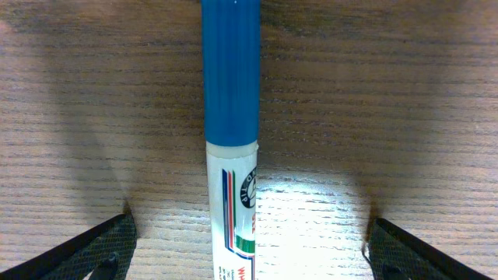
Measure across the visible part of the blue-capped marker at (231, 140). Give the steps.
Actual span ≈ 1.4 cm
Edge pixels: (206, 140), (256, 140)
Apparent span = 256 − 206 = 50 px
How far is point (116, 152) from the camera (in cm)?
8.6
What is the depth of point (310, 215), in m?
0.09
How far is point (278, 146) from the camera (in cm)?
8.4
